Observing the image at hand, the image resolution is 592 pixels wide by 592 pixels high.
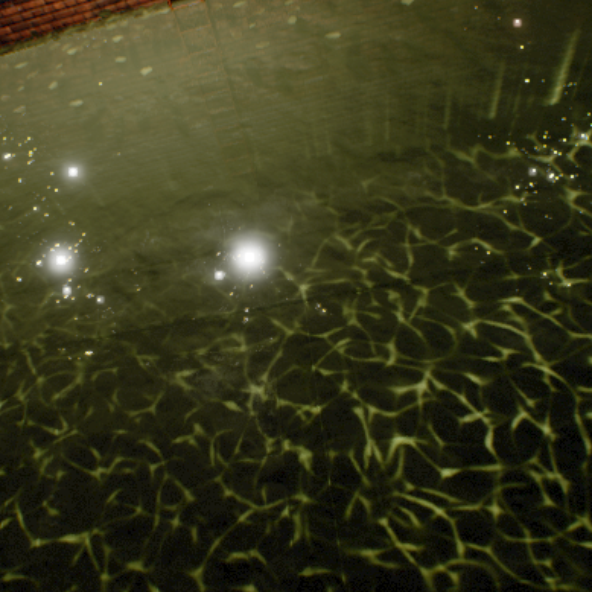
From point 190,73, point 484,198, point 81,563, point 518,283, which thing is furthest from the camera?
point 484,198

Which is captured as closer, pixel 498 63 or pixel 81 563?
pixel 81 563

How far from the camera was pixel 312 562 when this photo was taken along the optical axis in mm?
6035

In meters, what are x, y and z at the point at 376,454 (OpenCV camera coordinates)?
(1.10, 2.23, 6.79)

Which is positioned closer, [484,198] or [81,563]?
[81,563]

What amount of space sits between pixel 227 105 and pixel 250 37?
3.62 ft

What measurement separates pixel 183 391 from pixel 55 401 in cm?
229

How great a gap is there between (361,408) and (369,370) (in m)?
0.66

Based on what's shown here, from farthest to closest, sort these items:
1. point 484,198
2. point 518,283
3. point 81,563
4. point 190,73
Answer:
point 484,198 → point 518,283 → point 190,73 → point 81,563

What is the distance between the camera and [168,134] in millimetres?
8132

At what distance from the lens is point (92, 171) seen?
8.50 meters

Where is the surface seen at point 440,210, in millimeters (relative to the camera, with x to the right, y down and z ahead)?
(2418, -1414, 8603)

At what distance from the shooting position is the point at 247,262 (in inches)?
344

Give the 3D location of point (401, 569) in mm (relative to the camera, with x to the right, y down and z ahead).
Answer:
(1280, 3400, 5941)

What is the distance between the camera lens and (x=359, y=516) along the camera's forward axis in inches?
247

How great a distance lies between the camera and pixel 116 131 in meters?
7.96

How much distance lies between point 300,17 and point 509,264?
485 centimetres

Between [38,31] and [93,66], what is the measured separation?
78cm

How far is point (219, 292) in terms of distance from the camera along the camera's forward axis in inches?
337

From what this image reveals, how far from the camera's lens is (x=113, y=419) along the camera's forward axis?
25.6ft

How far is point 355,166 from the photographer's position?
894 centimetres

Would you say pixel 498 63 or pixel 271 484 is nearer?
pixel 271 484

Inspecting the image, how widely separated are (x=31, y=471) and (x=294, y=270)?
17.8 feet
